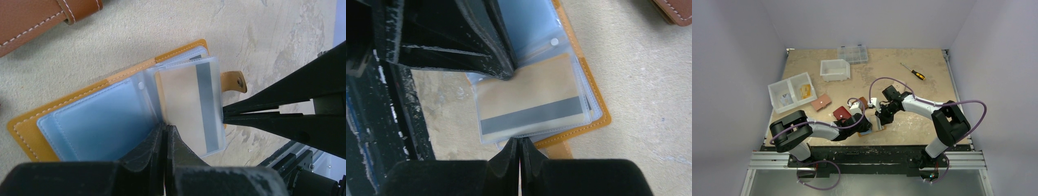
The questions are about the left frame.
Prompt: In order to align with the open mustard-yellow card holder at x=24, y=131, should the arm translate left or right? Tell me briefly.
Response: Left, no doubt.

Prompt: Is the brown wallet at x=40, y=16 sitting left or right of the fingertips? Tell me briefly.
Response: From what I can see, left.

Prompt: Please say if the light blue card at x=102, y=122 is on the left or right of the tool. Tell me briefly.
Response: From what I can see, left.

